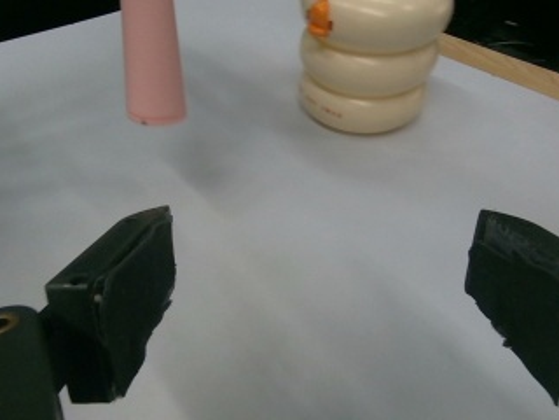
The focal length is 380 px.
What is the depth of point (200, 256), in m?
0.222
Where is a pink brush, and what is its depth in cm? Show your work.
Position in the image: (156, 97)
Opposite edges: (124, 63), (178, 60)
Size in pixels = √((178 − 124)² + (63 − 60)²) = 54 px
True size ≈ 2.6 cm
Depth = focal length × true size ÷ size in pixels = 380 × 2.6 ÷ 54 = 18.3 cm
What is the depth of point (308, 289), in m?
0.206
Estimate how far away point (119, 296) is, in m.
0.068
